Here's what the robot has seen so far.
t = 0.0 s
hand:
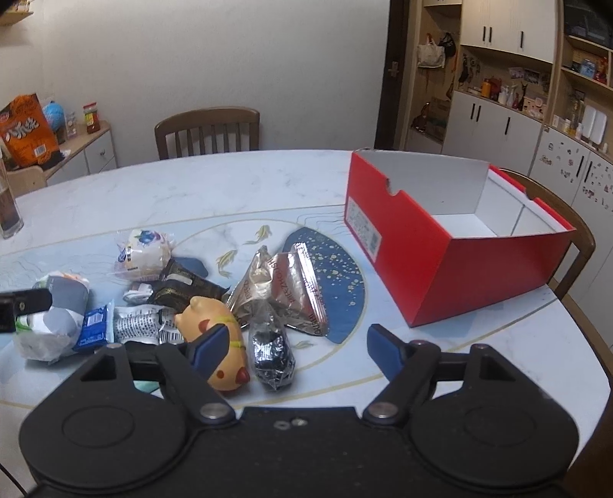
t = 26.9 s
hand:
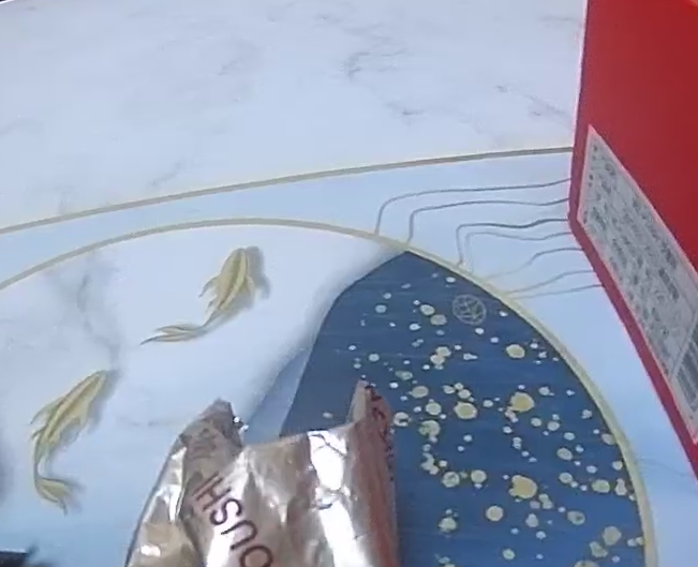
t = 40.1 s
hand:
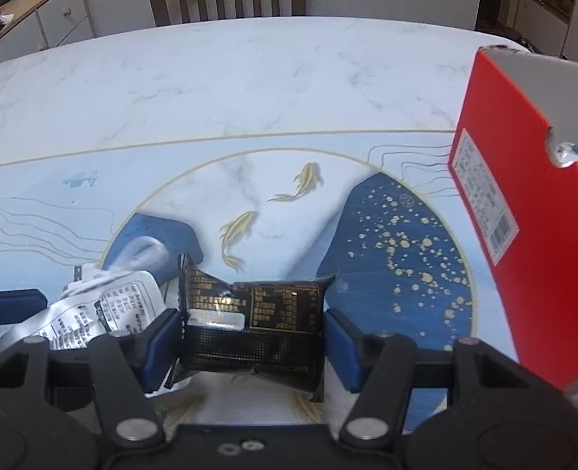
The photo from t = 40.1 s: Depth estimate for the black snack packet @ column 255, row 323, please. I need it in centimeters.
Roughly 13.7 centimetres.
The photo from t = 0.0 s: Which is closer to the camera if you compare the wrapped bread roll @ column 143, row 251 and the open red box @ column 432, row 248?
That would be the open red box.
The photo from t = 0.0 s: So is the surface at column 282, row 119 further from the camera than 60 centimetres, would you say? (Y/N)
Y
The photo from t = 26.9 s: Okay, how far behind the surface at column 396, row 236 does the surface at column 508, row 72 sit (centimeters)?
The surface at column 508, row 72 is farther by 9.9 centimetres.
